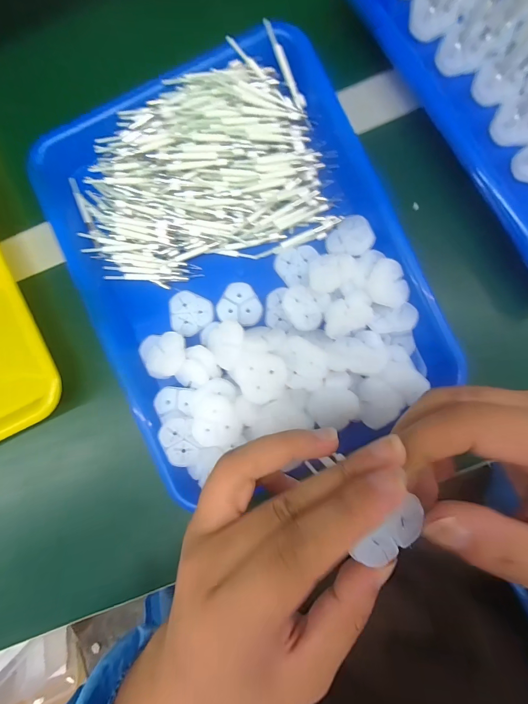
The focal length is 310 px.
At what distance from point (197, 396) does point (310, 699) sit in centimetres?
17.5

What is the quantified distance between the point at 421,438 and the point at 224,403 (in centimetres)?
13.7

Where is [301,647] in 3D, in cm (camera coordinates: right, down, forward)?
(1.6, 12.8, 13.6)

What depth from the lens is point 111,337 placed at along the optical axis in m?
0.257

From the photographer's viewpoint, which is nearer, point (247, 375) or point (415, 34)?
point (247, 375)

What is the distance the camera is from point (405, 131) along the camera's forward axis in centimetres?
27.4

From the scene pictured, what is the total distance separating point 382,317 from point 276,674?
218mm

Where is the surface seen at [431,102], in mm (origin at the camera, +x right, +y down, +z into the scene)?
(130, -193, 244)

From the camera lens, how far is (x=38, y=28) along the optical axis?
2.704ft

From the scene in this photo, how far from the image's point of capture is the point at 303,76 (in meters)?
0.254

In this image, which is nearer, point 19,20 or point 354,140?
point 354,140

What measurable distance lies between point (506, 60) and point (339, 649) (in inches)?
15.71

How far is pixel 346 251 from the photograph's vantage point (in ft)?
0.817

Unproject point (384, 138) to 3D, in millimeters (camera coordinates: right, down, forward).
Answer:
(109, -193, 284)

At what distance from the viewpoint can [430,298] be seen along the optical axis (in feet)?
0.788

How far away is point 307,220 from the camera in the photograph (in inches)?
10.34

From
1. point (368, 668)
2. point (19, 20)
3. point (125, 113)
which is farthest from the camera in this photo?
point (19, 20)

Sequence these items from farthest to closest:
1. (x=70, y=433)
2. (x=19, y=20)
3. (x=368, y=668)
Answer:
(x=19, y=20)
(x=70, y=433)
(x=368, y=668)

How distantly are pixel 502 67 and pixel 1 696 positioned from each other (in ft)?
3.511

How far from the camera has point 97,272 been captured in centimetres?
26.8

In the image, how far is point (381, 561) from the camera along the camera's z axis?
5.45 inches

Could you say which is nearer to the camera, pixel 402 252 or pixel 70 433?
pixel 402 252

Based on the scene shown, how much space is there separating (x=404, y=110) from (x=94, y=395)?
372 mm
